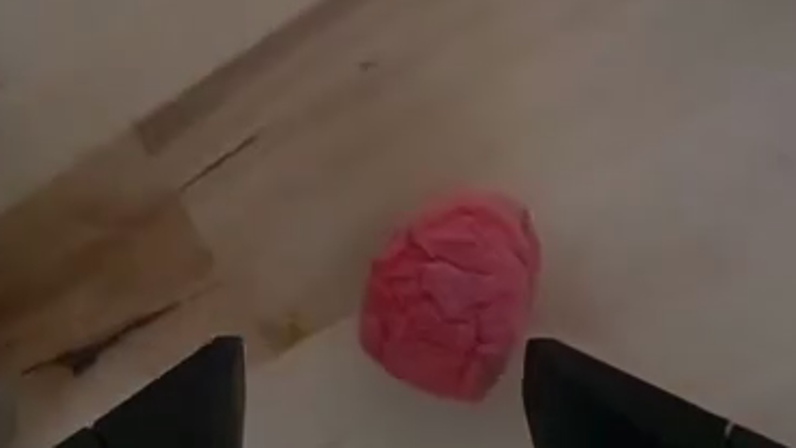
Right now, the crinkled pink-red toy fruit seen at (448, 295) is 0.016m from the gripper tips.
